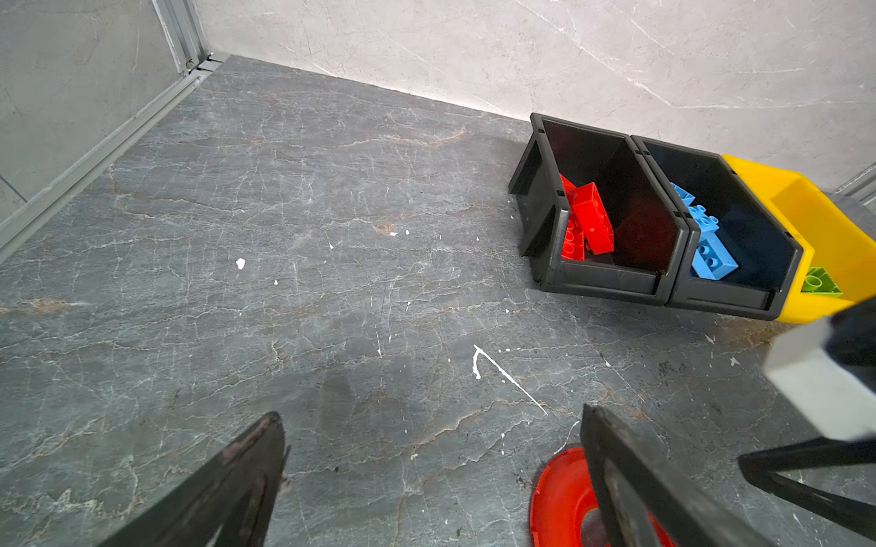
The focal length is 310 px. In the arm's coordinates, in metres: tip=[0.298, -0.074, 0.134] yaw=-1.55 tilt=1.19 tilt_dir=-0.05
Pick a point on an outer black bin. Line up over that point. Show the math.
Outer black bin: at (585, 152)
Where the gripper would land: (398, 491)
Gap right in the picture ≈ 0.188 m
Gap up in the picture ≈ 0.296 m
Picture right, in the arm's axes = (cos(yaw), sin(yaw)) = (cos(-1.55), sin(-1.55)) = (0.021, -1.000)
Picture up, in the arm's axes = (-sin(yaw), cos(yaw)) = (1.000, 0.021)
Move = gap right * picture right + gap up * picture up = 0.188 * (0.021, -1.000) + 0.296 * (1.000, 0.021) = (0.300, -0.182) m
New position = tip + move = (0.298, -0.074) + (0.300, -0.182) = (0.598, -0.256) m
Length of the move = sqrt(0.300^2 + (-0.182)^2) = 0.351 m
Lined up already (within 0.02 m)? 0.351 >= 0.02, so no
